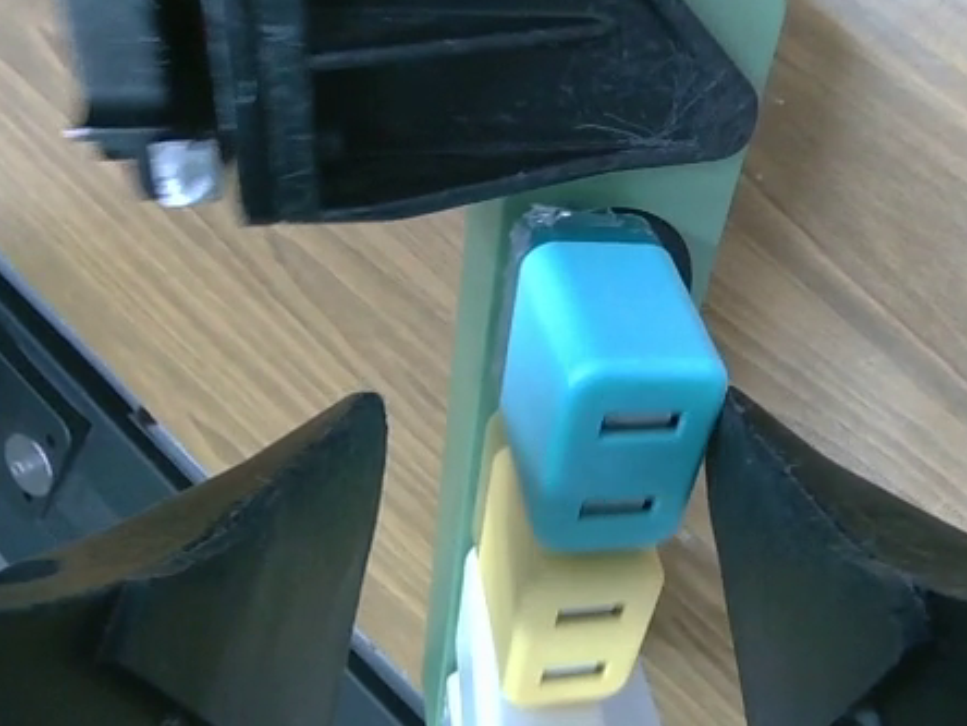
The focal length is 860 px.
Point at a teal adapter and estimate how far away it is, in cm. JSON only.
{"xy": [615, 378], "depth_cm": 12.2}
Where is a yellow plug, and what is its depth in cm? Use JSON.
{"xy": [571, 615], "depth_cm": 15.0}
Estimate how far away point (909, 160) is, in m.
0.202
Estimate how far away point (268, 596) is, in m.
0.092
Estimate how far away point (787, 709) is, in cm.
9.2
